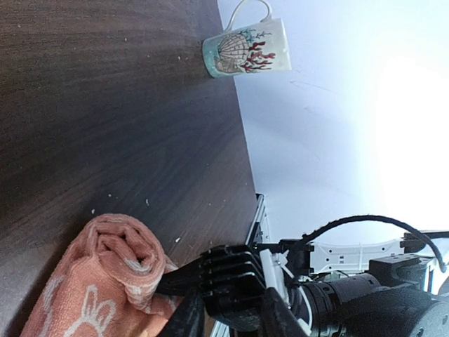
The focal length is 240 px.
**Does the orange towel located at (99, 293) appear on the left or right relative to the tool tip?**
left

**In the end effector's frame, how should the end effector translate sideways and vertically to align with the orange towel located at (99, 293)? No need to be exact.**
left: 9 cm / down: 4 cm

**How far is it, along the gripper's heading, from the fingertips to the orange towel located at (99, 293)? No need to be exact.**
approx. 2 cm

